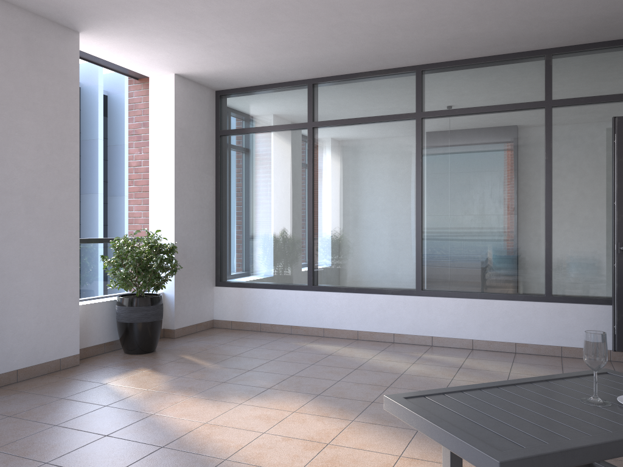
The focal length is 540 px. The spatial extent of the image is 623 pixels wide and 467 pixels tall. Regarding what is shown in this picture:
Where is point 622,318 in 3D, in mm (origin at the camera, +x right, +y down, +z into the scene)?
(2643, 726, 4583)

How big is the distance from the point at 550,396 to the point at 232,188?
4875 millimetres

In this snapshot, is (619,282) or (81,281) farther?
(81,281)

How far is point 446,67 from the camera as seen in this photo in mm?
5486

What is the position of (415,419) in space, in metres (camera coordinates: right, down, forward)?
(0.39, 0.70, 2.02)

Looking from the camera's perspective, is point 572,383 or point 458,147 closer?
point 572,383

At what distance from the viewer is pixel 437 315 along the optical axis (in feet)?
18.0

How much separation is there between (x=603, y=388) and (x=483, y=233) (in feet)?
10.2

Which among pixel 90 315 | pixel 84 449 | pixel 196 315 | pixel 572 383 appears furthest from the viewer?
pixel 196 315

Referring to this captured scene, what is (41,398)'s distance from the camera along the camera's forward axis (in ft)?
12.3

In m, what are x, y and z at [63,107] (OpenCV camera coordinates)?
(-2.09, -1.07, 4.56)

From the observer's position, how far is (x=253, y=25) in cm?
453

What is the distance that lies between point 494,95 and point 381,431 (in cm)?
362

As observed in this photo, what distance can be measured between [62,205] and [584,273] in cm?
469

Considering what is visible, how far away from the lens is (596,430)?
1.86 m

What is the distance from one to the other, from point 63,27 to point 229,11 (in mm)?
1483

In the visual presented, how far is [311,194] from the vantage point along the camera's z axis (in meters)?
6.09

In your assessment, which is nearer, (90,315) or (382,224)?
(90,315)

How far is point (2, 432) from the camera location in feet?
10.2

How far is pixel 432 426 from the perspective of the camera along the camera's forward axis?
75.5 inches

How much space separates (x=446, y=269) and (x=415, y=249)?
369 mm

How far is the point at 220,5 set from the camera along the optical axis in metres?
4.14

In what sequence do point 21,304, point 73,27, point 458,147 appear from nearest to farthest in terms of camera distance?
point 21,304, point 73,27, point 458,147
